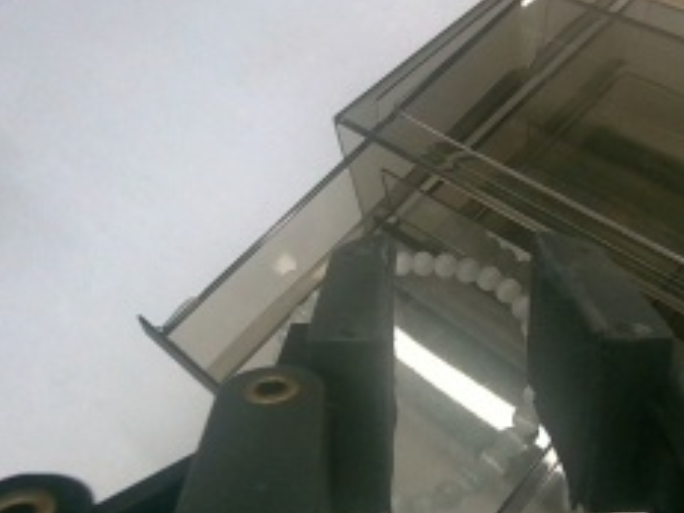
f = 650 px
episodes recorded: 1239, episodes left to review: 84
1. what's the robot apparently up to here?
It seems to be putting a string of beads into an open container or taking it out.
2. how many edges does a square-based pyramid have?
A square-based pyramid has 8 edges.
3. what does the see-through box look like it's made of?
It looks like clear, smoky-tinted plastic, probably acrylic.
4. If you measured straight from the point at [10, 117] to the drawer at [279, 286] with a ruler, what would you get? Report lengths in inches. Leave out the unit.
10.6
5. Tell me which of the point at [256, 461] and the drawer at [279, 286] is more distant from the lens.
drawer at [279, 286]
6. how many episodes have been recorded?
1239 episodes have been recorded.
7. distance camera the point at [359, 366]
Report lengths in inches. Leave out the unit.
3.0
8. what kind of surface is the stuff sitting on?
It's on a plain, pale white or light grey surface.
